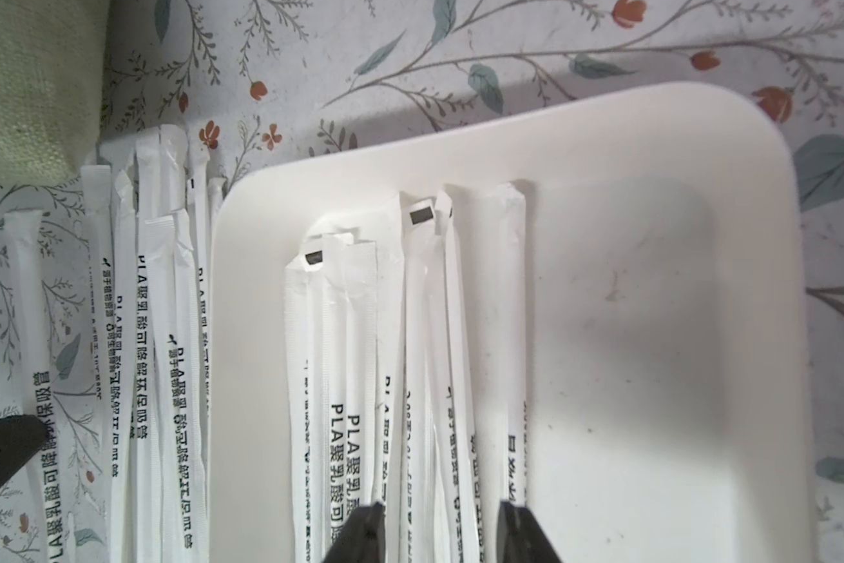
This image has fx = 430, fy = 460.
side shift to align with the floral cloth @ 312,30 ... left: 6.4 cm
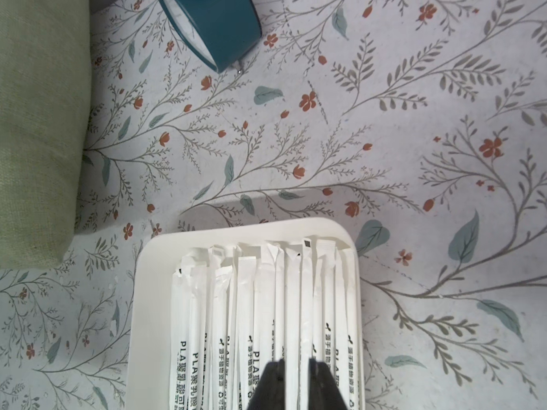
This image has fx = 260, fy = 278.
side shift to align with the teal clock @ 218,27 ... left: 6.6 cm
